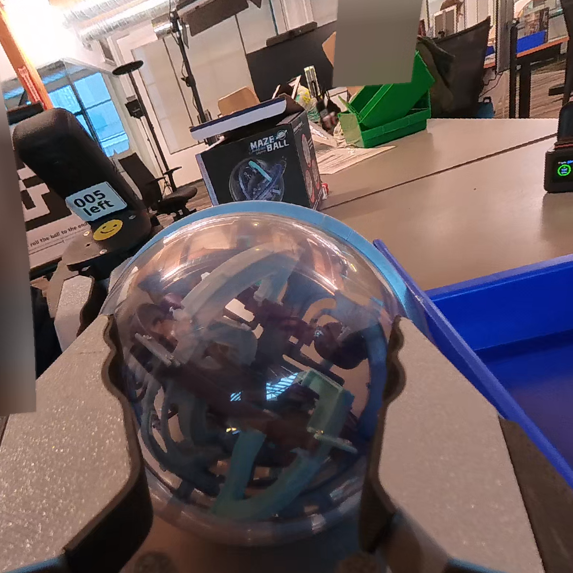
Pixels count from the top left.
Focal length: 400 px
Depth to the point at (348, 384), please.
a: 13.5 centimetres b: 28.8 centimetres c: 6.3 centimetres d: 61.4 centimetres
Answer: a: 13.5 centimetres
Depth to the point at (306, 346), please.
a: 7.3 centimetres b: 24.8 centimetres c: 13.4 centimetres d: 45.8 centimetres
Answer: c: 13.4 centimetres
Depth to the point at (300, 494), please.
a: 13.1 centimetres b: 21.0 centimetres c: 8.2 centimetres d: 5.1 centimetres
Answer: a: 13.1 centimetres
